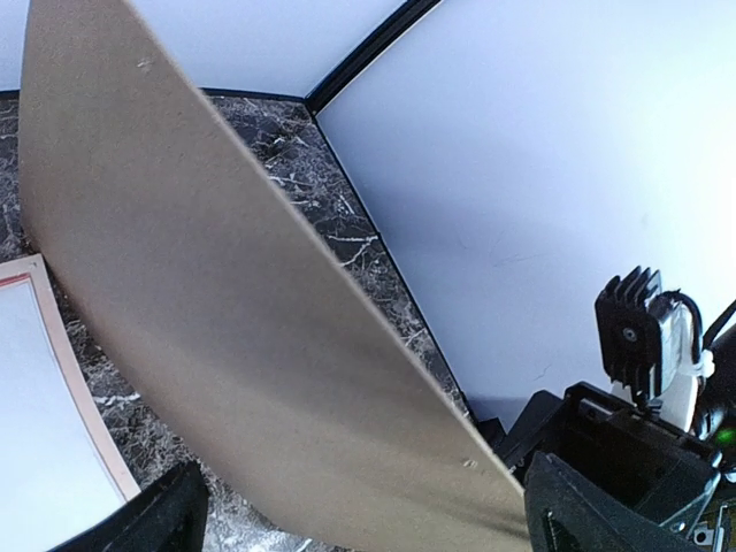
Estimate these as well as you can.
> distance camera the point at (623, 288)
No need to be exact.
Approximately 133 millimeters
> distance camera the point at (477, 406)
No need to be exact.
Approximately 705 millimeters
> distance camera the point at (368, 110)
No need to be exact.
Approximately 709 millimeters
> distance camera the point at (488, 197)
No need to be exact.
Approximately 616 millimeters
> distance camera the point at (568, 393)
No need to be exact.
Approximately 195 millimeters
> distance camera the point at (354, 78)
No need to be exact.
Approximately 710 millimeters
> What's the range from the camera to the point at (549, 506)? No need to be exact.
Approximately 78 millimeters
